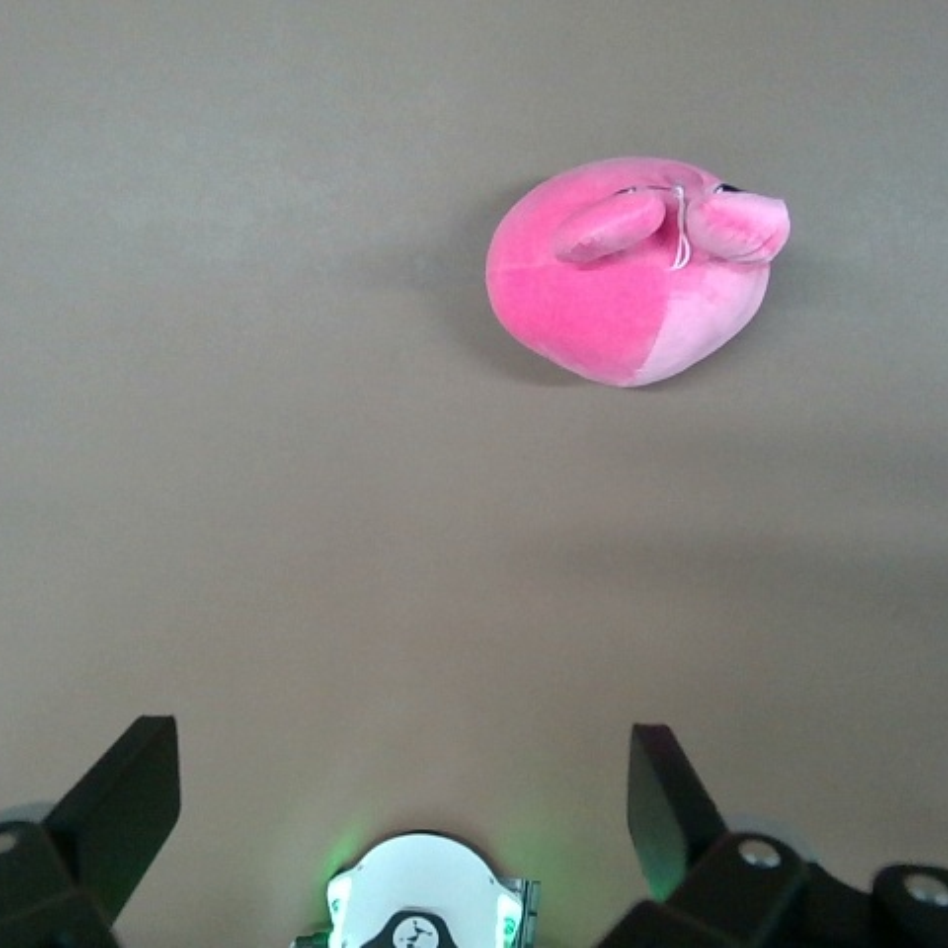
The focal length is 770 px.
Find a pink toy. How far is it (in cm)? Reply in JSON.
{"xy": [629, 265], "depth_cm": 43.6}
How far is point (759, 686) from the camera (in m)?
0.638
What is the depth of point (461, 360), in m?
0.598
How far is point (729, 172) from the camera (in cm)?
55.0
